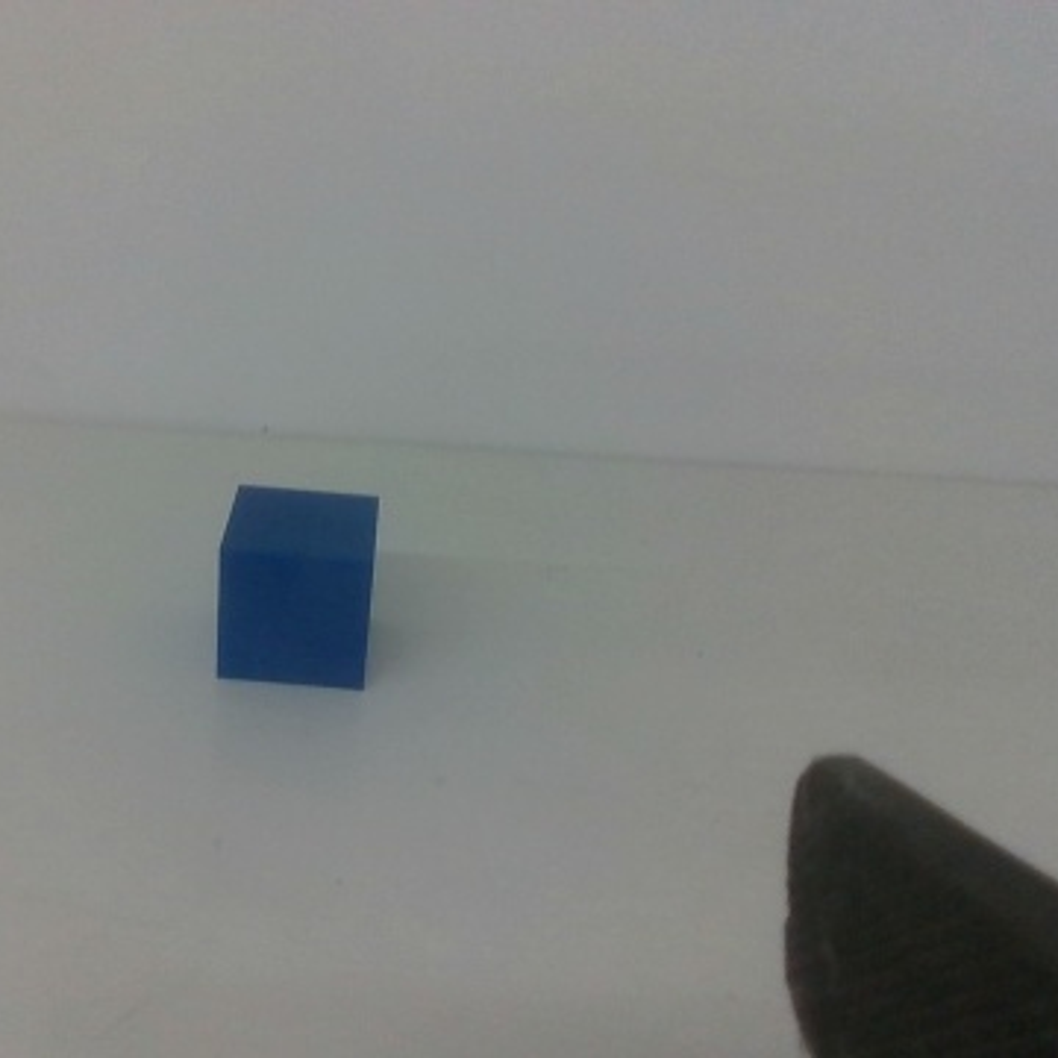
<question>Let's figure out how wide the blue cube is.</question>
<answer>2 inches.</answer>
